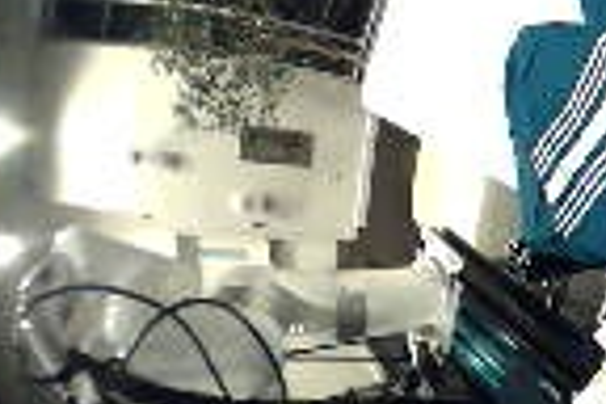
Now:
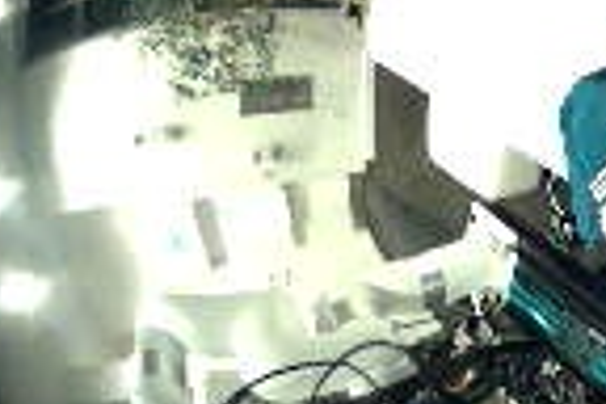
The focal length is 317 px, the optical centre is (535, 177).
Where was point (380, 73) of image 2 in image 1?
[379, 140]
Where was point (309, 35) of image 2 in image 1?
[315, 94]
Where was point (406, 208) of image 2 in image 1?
hidden
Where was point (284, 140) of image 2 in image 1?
[277, 194]
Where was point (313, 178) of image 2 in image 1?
[302, 238]
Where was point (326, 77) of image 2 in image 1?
[326, 139]
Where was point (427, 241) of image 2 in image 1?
hidden
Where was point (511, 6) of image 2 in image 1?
[484, 29]
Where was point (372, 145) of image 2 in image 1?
[364, 215]
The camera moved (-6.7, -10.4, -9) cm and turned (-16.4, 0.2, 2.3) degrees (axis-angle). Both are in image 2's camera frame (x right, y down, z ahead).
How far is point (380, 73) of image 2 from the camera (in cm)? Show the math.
Same point in image 1: (379, 140)
Lens distortion: too large to triangulate
Depth by eye ≈ 299.4 cm
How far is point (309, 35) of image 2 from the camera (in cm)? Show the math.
Same point in image 1: (315, 94)
Lens distortion: too large to triangulate
Depth by eye ≈ 244.0 cm
